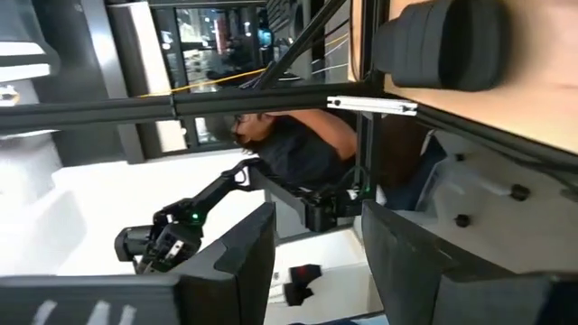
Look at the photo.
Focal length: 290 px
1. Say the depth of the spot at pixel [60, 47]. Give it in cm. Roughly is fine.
283 centimetres
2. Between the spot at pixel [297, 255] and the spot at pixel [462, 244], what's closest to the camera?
the spot at pixel [462, 244]
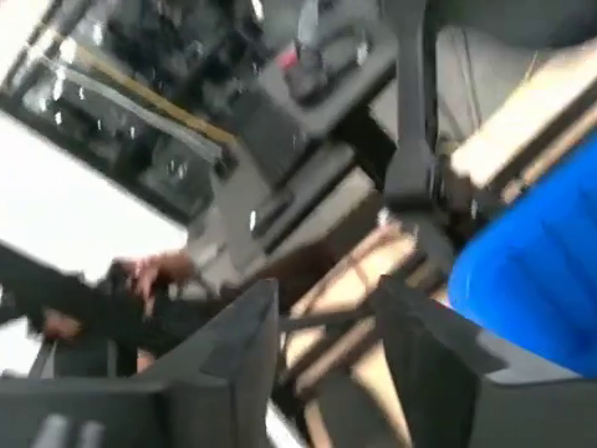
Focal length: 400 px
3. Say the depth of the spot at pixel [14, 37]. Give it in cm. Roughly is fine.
276 centimetres
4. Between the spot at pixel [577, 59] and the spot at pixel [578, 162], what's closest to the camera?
the spot at pixel [578, 162]
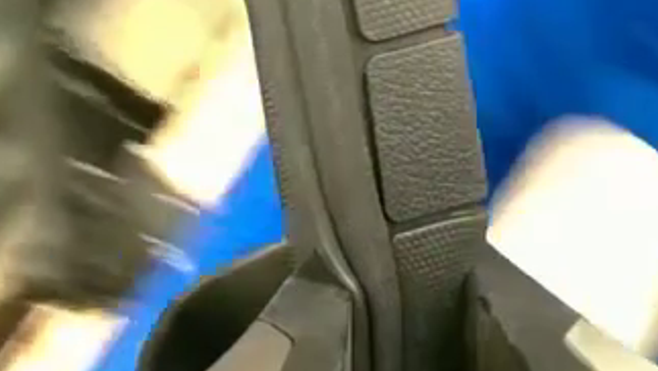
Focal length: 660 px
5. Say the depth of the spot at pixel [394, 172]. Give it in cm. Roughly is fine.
9 centimetres
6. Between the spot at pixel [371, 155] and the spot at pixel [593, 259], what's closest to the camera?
the spot at pixel [371, 155]
